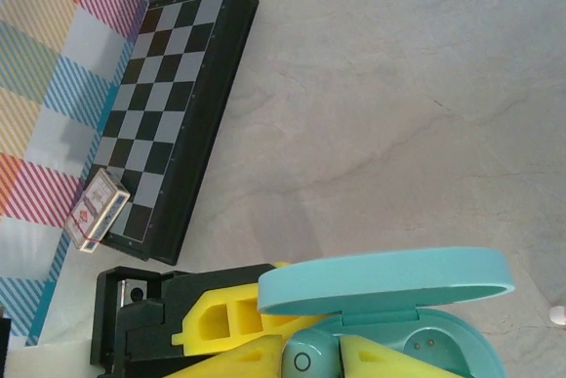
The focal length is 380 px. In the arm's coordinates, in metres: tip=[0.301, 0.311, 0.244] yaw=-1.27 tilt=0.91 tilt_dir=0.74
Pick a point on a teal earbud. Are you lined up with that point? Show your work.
Teal earbud: at (309, 365)
Going straight down, the gripper lands at: (310, 356)
Gap right in the picture ≈ 0.004 m
Gap up in the picture ≈ -0.001 m
Picture right, in the arm's axes = (cos(yaw), sin(yaw)) = (cos(-1.27), sin(-1.27)) = (0.296, -0.955)
Picture up, in the arm's axes = (-sin(yaw), cos(yaw)) = (0.955, 0.296)
Move = gap right × picture right + gap up × picture up = 0.004 × (0.296, -0.955) + (-0.001) × (0.955, 0.296) = (0.000, -0.004) m
New position = tip + move = (0.301, 0.311) + (0.000, -0.004) = (0.301, 0.307) m
Distance to move = √(0.000² + (-0.004)²) = 0.004 m
Lined up (within 0.02 m)? 0.004 < 0.02, so yes
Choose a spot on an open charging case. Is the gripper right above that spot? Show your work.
Open charging case: at (387, 283)
Going straight down, the gripper lands at: (310, 356)
Gap right in the picture ≈ 0.025 m
Gap up in the picture ≈ 0.014 m
Picture right, in the arm's axes = (cos(yaw), sin(yaw)) = (cos(-1.27), sin(-1.27)) = (0.296, -0.955)
Picture up, in the arm's axes = (-sin(yaw), cos(yaw)) = (0.955, 0.296)
Move = gap right × picture right + gap up × picture up = 0.025 × (0.296, -0.955) + 0.014 × (0.955, 0.296) = (0.021, -0.020) m
New position = tip + move = (0.301, 0.311) + (0.021, -0.020) = (0.322, 0.291) m
Distance to move = √(0.021² + (-0.020)²) = 0.029 m
Lined up (within 0.02 m)? 0.029 ≥ 0.02, so no
